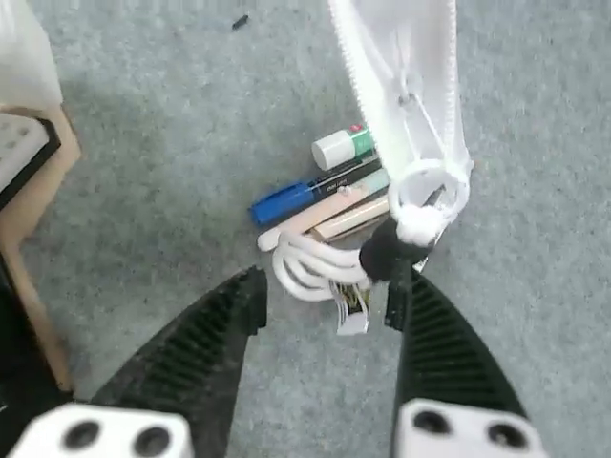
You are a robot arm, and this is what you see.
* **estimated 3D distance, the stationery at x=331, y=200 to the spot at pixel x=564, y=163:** 19 cm.
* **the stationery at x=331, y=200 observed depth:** 28 cm.
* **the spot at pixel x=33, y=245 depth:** 24 cm.
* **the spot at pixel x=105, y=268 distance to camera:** 25 cm.
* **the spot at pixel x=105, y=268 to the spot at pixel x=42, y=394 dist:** 7 cm.
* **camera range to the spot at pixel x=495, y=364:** 9 cm.
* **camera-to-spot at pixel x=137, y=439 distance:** 7 cm.
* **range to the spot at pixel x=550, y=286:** 32 cm.
